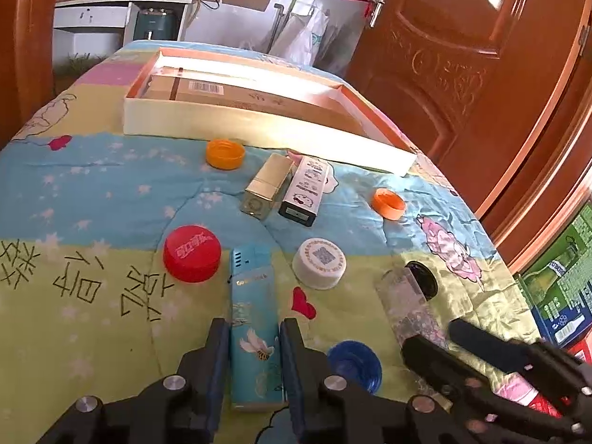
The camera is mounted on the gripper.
### Should a rope on the red cap at x=191, y=248 be pulled rightwards to centre it in the frame?
yes

### If the robot exchanged the positions of the red cap at x=191, y=248 and the white cap at x=318, y=261, would the red cap at x=191, y=248 appear on the left or right of the white cap at x=318, y=261?
right

